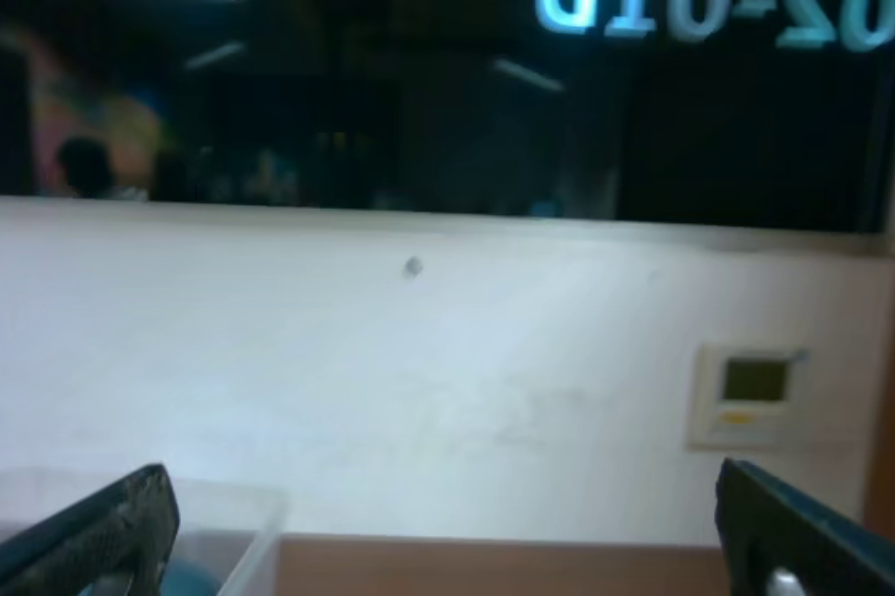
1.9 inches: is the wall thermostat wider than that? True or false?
True
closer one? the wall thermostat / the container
The container
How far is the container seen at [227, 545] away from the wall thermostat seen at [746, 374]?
23.0 inches
